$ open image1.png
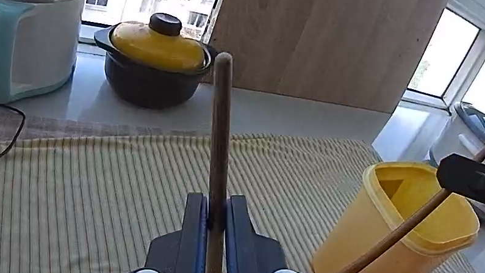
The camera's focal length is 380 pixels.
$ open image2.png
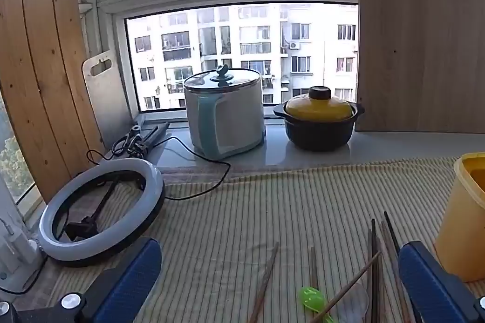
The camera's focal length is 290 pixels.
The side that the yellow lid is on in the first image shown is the left.
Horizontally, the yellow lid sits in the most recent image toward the right.
